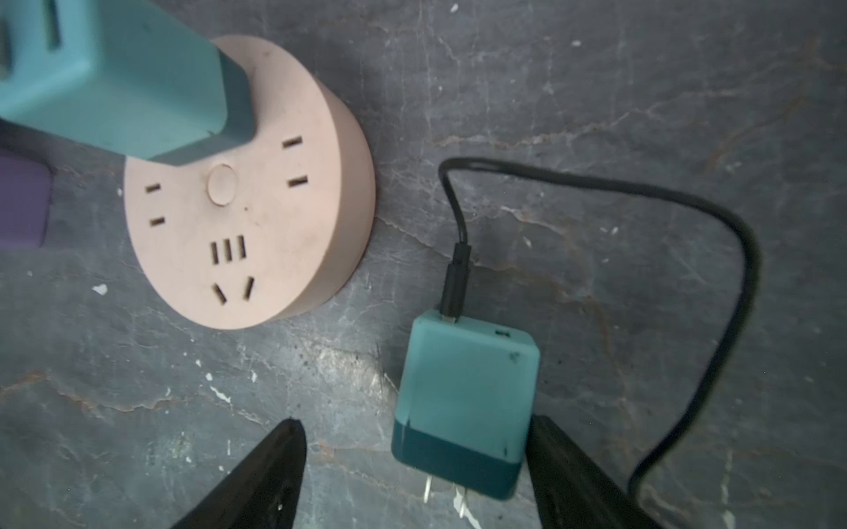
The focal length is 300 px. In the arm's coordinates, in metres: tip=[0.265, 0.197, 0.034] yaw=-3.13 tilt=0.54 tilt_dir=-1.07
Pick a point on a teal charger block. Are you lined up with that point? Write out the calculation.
Teal charger block: pixel (466, 399)
Going straight down, the gripper lands at: (410, 431)
Gap right in the image ≈ 0.017 m
Gap up in the image ≈ 0.013 m
Image right, in the arm's axes = (cos(yaw), sin(yaw)) = (cos(-3.13), sin(-3.13)) = (-1.000, -0.012)
Image up, in the arm's axes = (-sin(yaw), cos(yaw)) = (0.012, -1.000)
Move = gap right · image right + gap up · image up = 0.017 · (-1.000, -0.012) + 0.013 · (0.012, -1.000) = (-0.017, -0.013) m
New position = tip + move = (0.265, 0.197) + (-0.017, -0.013) = (0.248, 0.184) m
Distance to move = √((-0.017)² + (-0.013)²) = 0.021 m
Lined up (within 0.02 m)? 0.021 ≥ 0.02, so no
